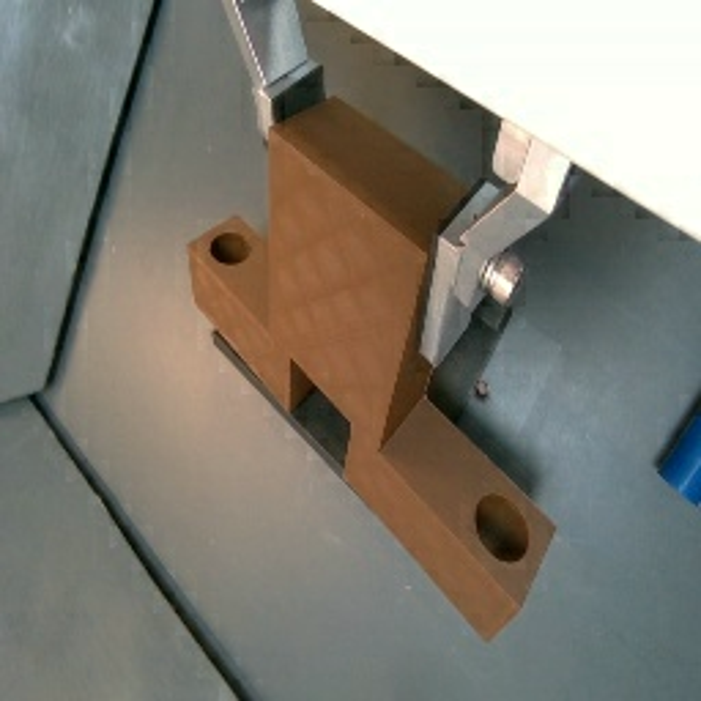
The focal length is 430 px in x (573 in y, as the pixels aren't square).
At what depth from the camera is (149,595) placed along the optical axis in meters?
0.285

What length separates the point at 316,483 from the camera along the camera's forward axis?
0.244 m

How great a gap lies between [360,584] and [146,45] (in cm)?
29.2

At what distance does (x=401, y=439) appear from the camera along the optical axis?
165 mm

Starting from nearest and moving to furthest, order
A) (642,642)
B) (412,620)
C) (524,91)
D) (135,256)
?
(524,91), (642,642), (412,620), (135,256)

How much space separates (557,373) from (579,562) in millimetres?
65

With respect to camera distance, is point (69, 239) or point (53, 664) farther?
point (69, 239)

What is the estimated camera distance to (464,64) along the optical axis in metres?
0.074

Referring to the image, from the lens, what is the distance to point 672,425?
0.575ft

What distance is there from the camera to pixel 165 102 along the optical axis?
0.917ft

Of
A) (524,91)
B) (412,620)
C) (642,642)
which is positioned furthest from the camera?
(412,620)

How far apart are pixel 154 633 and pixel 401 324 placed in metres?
0.251

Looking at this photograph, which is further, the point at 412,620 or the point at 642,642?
the point at 412,620

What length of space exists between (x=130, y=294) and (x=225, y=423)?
10.4cm

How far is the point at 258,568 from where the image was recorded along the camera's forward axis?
10.34 inches

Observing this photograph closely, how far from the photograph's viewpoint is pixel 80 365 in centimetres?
32.4

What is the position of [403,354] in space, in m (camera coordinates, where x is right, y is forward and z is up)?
(0.018, 0.129, -0.001)

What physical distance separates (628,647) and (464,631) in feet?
0.230

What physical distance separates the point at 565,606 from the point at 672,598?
4.1cm

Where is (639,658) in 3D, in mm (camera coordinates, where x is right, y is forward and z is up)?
(128, 183, -100)

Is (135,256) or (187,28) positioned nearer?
(187,28)

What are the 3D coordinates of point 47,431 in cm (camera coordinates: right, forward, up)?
(-23.1, 33.1, -4.8)

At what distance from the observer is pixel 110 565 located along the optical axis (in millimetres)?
292
